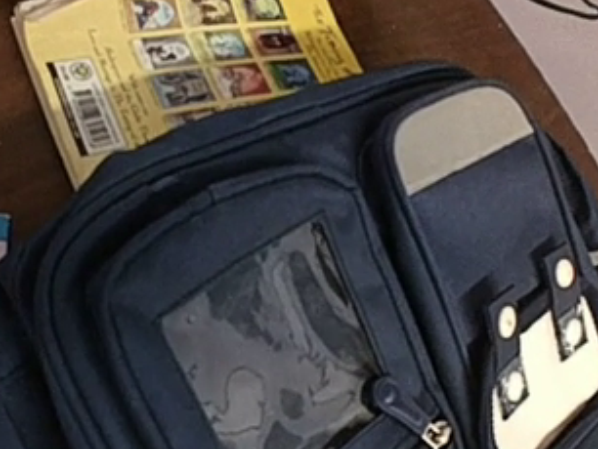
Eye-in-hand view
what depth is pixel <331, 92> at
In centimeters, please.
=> 28.6 centimeters
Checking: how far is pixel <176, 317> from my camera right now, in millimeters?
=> 207 millimeters
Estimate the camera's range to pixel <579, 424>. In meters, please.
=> 0.315 meters
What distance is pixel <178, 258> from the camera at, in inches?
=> 8.2 inches
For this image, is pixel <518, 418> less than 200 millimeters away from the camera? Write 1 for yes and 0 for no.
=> 0
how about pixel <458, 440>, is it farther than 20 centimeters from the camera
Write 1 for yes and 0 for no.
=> 1
